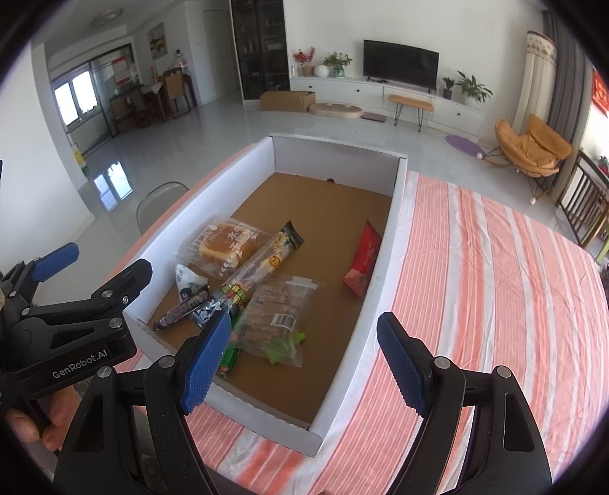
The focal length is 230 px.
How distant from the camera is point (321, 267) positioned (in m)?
0.351

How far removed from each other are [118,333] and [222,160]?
2026 millimetres

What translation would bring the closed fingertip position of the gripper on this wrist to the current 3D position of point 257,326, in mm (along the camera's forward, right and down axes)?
(132, -52, 51)

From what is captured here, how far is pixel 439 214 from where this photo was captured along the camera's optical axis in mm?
419

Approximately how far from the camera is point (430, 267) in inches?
13.28

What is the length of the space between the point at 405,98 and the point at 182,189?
7.900 feet

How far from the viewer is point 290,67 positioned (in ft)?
7.440

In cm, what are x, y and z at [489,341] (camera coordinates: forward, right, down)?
(24.3, 27.6, 13.1)

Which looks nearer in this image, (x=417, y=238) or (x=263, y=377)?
(x=263, y=377)

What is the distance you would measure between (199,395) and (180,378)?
11mm

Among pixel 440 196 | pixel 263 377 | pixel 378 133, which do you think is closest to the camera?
pixel 263 377

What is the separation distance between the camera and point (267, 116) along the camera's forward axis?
7.995ft

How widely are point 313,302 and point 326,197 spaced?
233 mm

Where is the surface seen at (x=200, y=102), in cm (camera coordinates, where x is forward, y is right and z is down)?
(325.0, -178.6, -264.3)

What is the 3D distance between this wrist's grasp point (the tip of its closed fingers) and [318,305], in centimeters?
18.8

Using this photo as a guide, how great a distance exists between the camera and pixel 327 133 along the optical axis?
1.993 metres

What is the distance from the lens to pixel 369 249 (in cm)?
33.9

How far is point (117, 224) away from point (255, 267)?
73.20 inches

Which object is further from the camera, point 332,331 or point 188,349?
point 332,331

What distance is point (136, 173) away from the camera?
77.65 inches

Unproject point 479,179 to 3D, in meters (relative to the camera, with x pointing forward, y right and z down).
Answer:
(1.440, 1.450, -0.593)

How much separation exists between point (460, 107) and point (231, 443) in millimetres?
2961

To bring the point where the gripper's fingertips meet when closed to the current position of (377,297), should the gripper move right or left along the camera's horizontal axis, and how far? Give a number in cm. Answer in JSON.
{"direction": "right", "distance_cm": 7.1}

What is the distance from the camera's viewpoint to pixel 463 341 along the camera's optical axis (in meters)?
0.251

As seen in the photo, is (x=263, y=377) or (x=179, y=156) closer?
(x=263, y=377)

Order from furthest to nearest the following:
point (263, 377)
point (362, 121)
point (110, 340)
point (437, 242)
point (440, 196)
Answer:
point (362, 121), point (440, 196), point (437, 242), point (263, 377), point (110, 340)

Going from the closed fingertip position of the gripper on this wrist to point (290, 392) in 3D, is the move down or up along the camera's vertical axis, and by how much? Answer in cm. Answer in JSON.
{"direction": "down", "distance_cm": 12.6}
